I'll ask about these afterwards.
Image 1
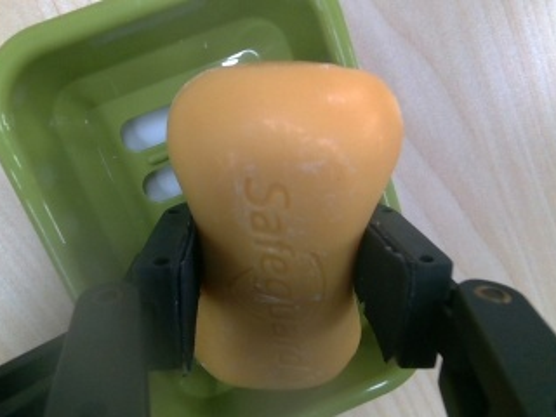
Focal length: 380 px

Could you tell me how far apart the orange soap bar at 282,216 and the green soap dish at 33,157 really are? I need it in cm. Estimated: 6.4 cm.
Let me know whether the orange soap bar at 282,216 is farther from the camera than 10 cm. no
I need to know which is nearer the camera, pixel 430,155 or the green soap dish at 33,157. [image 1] The green soap dish at 33,157, it seems.
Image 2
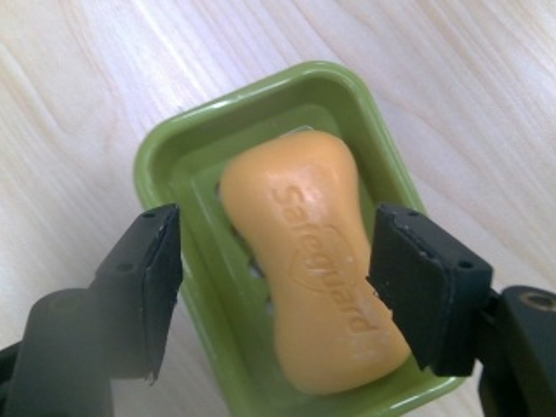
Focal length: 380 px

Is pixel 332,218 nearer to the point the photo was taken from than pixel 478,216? yes
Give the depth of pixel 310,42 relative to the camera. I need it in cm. Close to 17.7 cm.
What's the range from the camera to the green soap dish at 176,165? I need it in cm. The depth is 14.8 cm.
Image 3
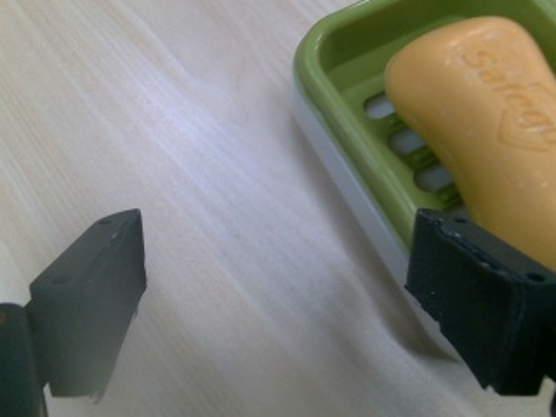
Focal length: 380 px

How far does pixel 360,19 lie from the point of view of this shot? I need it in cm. Pixel 360,19 sits about 13.3 cm away.
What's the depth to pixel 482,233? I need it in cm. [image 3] Close to 8.3 cm.
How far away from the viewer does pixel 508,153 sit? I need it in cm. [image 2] 18.6 cm or so.
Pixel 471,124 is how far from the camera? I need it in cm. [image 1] Maybe 15.1 cm.
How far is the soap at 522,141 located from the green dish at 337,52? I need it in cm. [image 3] Just about 6.7 cm.
